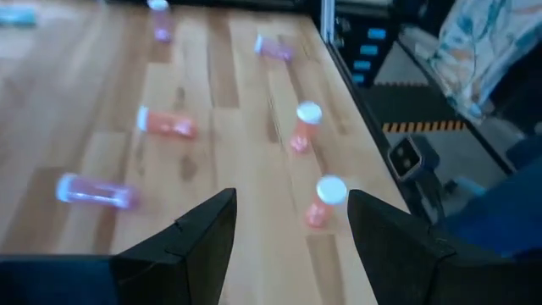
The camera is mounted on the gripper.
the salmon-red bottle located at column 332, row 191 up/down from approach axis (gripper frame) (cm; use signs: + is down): +6.1
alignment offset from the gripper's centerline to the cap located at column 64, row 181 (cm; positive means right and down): (-20.4, +5.4)
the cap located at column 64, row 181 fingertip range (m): 0.249
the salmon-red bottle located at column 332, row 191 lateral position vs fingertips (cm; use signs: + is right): +4.3
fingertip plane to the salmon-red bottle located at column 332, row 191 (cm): 12.5
